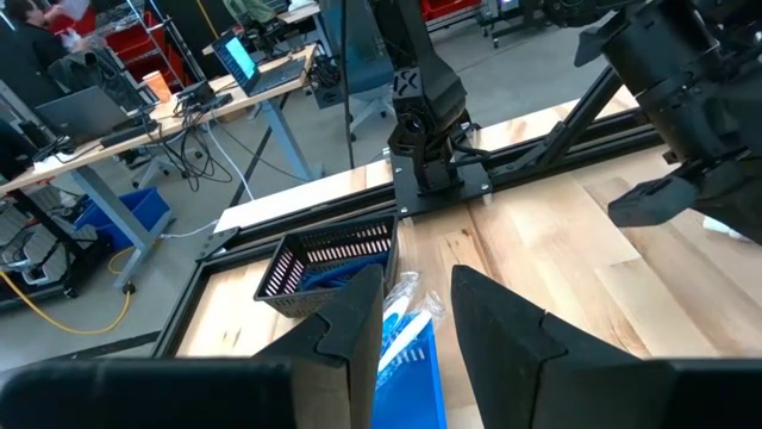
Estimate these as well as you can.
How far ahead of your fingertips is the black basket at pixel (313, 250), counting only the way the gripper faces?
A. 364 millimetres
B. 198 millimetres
A

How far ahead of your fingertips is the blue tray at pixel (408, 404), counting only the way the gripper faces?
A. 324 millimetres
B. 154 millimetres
B

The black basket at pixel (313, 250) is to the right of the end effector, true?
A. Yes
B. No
B

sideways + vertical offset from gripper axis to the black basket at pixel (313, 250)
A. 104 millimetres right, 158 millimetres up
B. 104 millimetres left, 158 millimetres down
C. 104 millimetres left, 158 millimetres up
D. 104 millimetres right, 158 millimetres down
B

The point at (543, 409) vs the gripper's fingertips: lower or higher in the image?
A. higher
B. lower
B

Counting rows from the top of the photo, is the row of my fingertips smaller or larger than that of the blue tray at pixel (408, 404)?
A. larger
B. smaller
B

